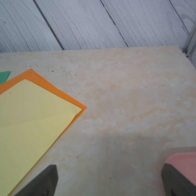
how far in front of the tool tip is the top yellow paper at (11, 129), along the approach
About 9 centimeters
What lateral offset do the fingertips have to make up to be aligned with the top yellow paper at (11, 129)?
Left: 18 centimeters
